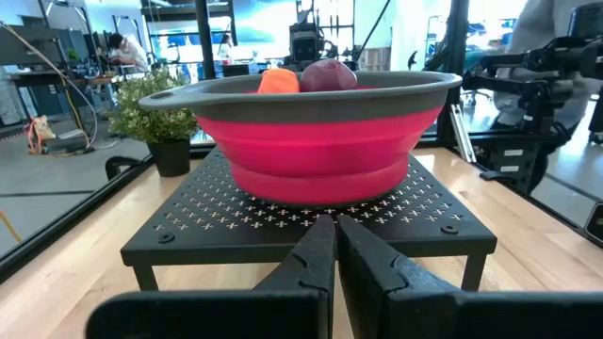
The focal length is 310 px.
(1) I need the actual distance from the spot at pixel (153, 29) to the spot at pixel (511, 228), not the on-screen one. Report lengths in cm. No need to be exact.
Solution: approximately 523 centimetres
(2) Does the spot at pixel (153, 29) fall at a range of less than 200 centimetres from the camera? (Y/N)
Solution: N
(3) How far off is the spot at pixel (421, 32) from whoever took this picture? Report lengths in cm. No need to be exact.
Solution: approximately 466 centimetres
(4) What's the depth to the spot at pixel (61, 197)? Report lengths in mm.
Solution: approximately 2665 millimetres
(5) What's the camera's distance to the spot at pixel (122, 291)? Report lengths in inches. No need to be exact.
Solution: approximately 13 inches
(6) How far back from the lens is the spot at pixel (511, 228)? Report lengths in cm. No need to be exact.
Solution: approximately 41 centimetres
